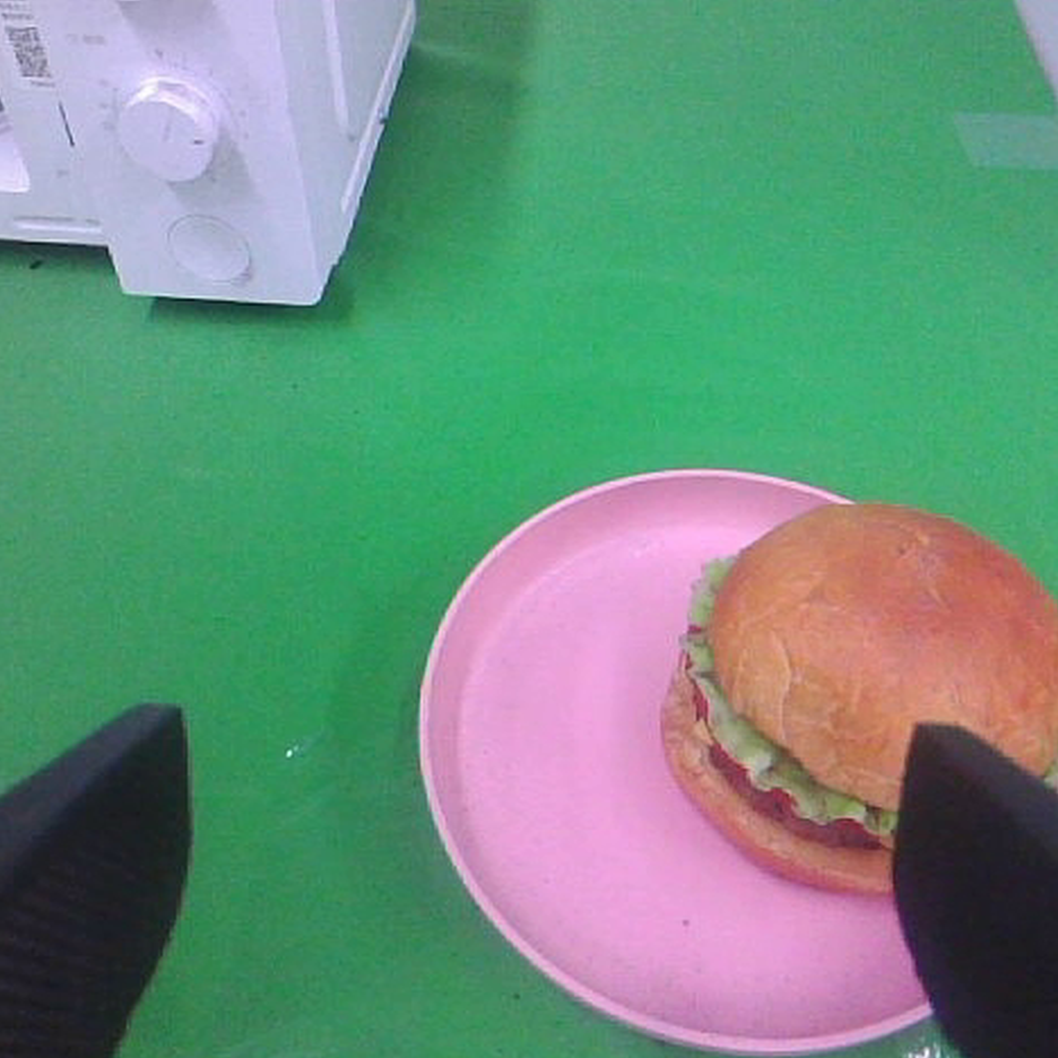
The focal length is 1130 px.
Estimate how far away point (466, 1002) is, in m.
0.339
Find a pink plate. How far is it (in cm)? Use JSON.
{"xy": [545, 778], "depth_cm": 38.6}
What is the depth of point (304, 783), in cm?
38.4
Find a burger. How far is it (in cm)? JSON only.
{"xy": [876, 654], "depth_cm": 31.7}
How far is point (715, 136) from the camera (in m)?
0.663
